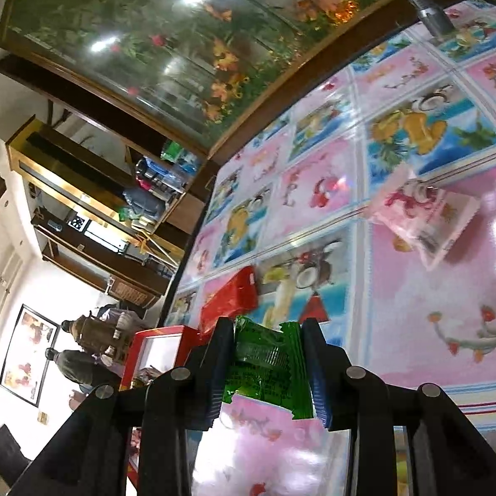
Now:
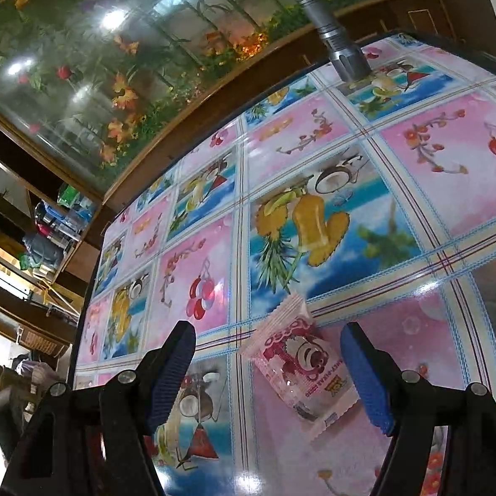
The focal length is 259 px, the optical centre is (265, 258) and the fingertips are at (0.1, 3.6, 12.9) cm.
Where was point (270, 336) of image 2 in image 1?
[390, 193]
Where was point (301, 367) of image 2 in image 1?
[418, 201]
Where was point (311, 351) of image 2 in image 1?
[424, 187]
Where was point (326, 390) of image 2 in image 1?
[442, 215]
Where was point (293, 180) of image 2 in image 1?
[400, 104]
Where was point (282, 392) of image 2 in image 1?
[405, 228]
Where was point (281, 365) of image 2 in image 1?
[402, 205]
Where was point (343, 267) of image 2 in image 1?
[444, 153]
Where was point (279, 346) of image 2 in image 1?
[398, 194]
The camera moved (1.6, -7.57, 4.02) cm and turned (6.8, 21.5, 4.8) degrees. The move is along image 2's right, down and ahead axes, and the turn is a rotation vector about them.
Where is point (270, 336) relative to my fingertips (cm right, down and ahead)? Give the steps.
Same point in image 1: (390, 193)
Lens distortion: too large to triangulate
Depth: about 14.2 cm
Right of the camera = (x - centre x) * depth / focal length = (270 - 265) * 14.2 / 259 = 0.3 cm
Down from the camera = (y - centre y) * depth / focal length = (336 - 258) * 14.2 / 259 = 4.3 cm
From the fingertips = (right, down, depth) - fingertips = (0.3, 4.3, 14.2) - (0.1, 3.6, 12.9) = (0.2, 0.7, 1.3) cm
Between the fingers? maybe
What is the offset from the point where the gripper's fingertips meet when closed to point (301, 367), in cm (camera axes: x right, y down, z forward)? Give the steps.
Same point in image 1: (418, 201)
Lens distortion: too large to triangulate
Depth: about 12.0 cm
Right of the camera: about 1.8 cm
Down from the camera: about 5.4 cm
From the fingertips = (right, down, depth) - fingertips = (1.8, 5.4, 12.0) - (0.1, 3.6, 12.9) = (1.7, 1.8, -0.9) cm
Between the fingers? maybe
